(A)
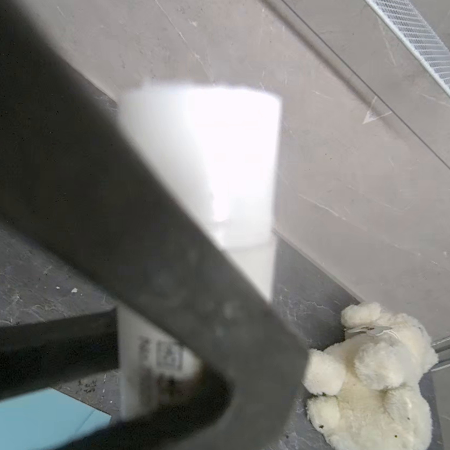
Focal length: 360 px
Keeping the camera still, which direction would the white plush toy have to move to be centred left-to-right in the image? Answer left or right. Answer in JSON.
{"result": "left"}
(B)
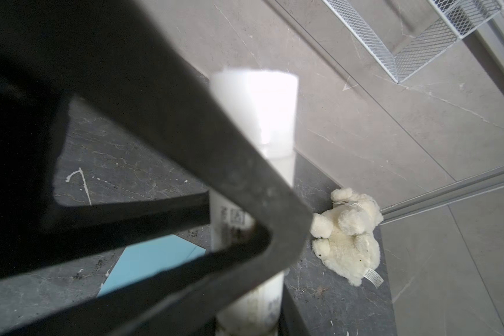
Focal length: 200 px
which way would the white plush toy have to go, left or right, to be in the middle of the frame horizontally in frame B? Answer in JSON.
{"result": "left"}
